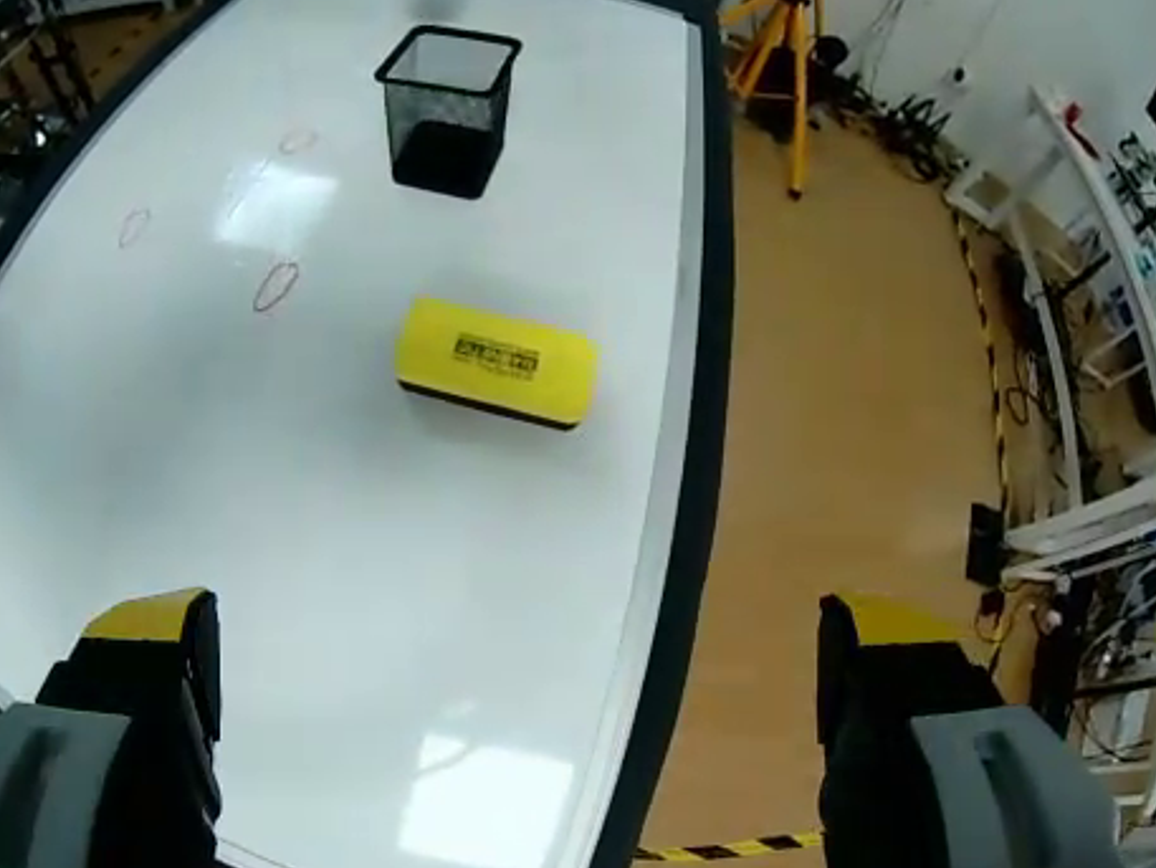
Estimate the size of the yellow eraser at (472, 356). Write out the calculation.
Real span ≈ 10.9 cm
Endpoints: (401, 339), (593, 387)
Apparent span = √((593 - 401)² + (387 - 339)²) = 198 px
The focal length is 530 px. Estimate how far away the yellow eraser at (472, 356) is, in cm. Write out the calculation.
Depth = focal length · real span / apparent span = 530 · 10.9 / 198 = 29.2 cm
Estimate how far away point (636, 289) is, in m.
0.350
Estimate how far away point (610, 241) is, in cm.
36.5
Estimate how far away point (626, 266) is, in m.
0.358
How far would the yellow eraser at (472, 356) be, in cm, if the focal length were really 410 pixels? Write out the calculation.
Depth = focal length · real span / apparent span = 410 · 10.9 / 198 = 22.6 cm
